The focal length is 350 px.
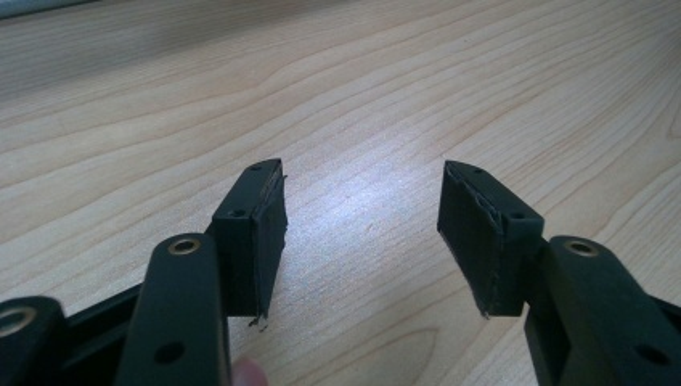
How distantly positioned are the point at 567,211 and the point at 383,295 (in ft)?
0.312

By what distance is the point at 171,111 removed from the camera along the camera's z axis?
14.0 centimetres

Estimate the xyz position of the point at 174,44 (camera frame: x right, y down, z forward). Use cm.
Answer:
(-7.5, -6.7, 15.6)

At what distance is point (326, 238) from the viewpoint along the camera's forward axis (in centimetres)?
12.7

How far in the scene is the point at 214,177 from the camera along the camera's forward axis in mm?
130

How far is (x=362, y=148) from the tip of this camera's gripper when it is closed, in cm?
4.3

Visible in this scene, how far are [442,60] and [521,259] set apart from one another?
0.457 ft

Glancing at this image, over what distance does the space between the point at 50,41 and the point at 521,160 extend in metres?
0.212

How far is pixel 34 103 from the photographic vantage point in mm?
131

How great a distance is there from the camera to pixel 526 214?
0.246ft

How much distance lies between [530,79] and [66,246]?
22.3cm

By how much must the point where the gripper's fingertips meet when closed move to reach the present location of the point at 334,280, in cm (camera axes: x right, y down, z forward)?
(-0.7, 3.5, 1.3)

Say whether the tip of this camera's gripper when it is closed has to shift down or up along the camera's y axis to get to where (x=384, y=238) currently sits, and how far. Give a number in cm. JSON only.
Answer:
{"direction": "down", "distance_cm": 2.2}

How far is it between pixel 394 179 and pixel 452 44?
99 millimetres

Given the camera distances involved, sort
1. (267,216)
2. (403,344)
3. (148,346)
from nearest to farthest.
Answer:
(148,346), (267,216), (403,344)

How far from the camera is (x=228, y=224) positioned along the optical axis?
0.075 m

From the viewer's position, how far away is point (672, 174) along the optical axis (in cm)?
17.5

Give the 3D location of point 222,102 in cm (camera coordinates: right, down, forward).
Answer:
(-5.0, -3.8, 14.7)

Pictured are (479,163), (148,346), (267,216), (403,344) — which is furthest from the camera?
(479,163)

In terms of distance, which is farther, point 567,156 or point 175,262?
point 567,156

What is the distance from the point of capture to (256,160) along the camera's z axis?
5.39 inches

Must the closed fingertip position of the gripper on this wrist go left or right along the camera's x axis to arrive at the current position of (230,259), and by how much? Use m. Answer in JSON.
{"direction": "left", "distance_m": 0.029}

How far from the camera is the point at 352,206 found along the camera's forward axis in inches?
5.32

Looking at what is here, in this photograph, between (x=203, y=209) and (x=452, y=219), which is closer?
(x=452, y=219)

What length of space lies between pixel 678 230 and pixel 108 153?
24.4 centimetres

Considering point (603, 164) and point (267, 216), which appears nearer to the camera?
point (267, 216)

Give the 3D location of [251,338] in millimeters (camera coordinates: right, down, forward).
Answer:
(-28, 45, 107)
